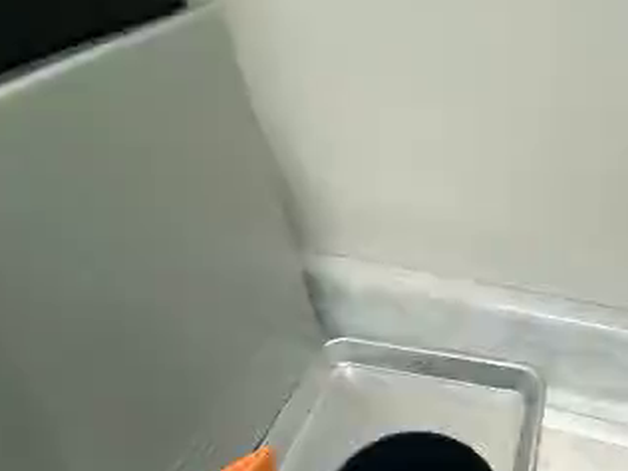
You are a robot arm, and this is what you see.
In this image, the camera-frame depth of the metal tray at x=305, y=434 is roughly 44.0 cm.
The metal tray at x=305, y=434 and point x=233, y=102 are 27.9 cm apart.
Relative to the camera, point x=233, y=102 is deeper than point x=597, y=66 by 6.0 cm.
